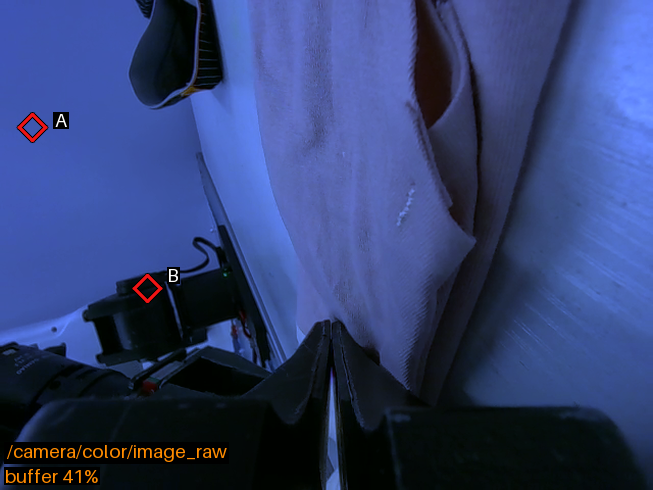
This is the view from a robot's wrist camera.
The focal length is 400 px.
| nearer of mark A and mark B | Mark B |
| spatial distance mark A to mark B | 33.1 centimetres |
